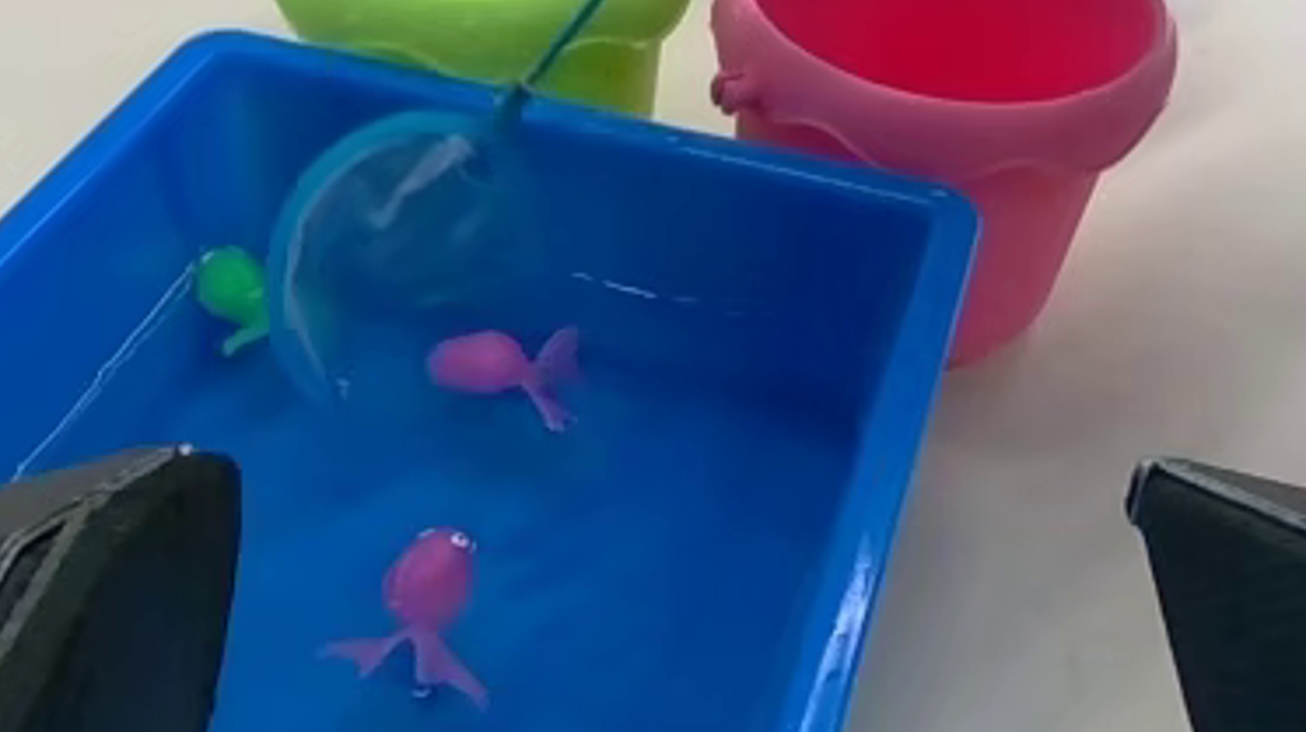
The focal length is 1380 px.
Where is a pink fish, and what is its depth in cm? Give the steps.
Pixel: (477, 362)
Edge pixels: (432, 380), (572, 380)
Size in the image = 572 − 432 = 140 px
True size ≈ 3.4 cm
Distance = focal length × true size ÷ size in the image = 1380 × 3.4 ÷ 140 = 33.5 cm
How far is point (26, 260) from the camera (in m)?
0.285
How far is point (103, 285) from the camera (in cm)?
31.0
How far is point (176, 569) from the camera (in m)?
0.083
